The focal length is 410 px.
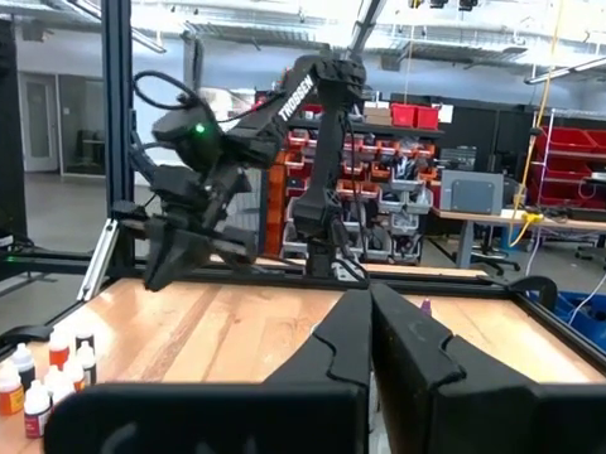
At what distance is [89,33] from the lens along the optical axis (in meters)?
4.72

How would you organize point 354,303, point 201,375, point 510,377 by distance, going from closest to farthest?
point 510,377 < point 354,303 < point 201,375

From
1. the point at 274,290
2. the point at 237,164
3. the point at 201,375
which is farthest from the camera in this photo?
the point at 274,290

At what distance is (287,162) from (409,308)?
7.593 ft

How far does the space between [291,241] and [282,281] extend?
162.8cm

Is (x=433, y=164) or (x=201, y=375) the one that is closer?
(x=201, y=375)

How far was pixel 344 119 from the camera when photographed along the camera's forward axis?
724 millimetres

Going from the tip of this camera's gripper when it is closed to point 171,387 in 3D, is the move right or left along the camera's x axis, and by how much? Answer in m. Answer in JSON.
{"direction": "left", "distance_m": 0.029}

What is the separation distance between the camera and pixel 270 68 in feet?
16.06

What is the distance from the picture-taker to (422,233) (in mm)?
2319

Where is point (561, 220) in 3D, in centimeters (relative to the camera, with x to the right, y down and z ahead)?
(146.6, -3.9, 222.6)

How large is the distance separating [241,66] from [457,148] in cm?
270.3

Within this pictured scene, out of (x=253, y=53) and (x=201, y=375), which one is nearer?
(x=201, y=375)

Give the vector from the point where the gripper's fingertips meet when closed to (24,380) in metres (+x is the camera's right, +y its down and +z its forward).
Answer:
(-0.291, 0.132, 0.310)

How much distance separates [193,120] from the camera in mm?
490

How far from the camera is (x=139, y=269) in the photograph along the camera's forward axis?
29.80 inches

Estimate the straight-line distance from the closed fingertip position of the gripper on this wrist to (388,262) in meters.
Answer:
2.15

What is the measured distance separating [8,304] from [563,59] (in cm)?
579.0

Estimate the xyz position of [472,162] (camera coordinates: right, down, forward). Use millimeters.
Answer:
(1605, -614, 3770)

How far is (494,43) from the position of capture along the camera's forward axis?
4.45m

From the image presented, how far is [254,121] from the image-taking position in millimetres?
579

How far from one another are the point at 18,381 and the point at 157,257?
6.61 inches

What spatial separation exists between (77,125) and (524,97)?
5.18 m

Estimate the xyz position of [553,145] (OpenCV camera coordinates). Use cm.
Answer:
(225.0, -73.1, 352.4)

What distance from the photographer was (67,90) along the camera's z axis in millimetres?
4756

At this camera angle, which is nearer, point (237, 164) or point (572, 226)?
point (237, 164)

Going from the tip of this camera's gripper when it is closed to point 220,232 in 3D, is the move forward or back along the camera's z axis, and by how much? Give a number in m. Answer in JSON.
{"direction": "forward", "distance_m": 0.364}
